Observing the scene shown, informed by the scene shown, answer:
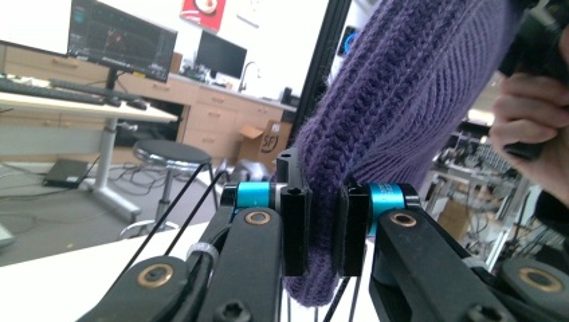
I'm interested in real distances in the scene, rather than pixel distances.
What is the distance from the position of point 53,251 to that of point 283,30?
3459mm

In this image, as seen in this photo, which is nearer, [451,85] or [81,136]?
[451,85]

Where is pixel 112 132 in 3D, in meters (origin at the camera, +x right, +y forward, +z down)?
(-1.035, 1.735, -0.171)

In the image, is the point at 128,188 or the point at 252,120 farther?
the point at 252,120

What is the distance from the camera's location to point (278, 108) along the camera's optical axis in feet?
11.94

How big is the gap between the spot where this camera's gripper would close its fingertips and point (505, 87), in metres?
0.22

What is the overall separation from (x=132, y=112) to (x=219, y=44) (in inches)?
85.49

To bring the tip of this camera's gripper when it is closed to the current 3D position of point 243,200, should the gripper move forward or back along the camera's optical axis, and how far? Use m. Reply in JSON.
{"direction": "back", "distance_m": 0.025}

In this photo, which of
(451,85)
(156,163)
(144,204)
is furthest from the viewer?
(144,204)

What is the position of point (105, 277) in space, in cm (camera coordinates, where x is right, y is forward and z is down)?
(-20.7, 33.4, 13.5)

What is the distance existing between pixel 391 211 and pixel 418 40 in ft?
0.16

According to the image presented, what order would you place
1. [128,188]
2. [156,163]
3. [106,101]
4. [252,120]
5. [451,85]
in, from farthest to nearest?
[252,120], [128,188], [106,101], [156,163], [451,85]

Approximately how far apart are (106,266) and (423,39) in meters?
0.41

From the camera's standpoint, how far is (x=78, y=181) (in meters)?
1.88

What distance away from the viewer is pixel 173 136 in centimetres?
277.8

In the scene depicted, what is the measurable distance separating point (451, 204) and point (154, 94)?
3345mm

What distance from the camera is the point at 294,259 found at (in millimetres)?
87

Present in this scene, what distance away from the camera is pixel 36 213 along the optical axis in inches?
59.53

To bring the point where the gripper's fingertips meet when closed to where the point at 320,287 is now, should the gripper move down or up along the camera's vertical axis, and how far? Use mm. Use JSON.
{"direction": "down", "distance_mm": 37}

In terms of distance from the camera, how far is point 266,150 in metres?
3.19

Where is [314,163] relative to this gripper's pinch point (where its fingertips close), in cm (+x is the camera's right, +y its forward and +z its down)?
(-0.1, -2.5, -0.7)

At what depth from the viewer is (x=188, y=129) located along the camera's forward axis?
2843 millimetres

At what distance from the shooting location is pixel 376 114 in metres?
0.08

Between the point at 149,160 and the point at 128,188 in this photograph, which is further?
the point at 128,188

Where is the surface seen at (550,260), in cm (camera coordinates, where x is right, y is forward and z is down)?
(209.9, 228.2, 79.2)

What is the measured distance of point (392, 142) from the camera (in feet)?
0.33

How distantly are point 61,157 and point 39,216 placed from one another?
2.703ft
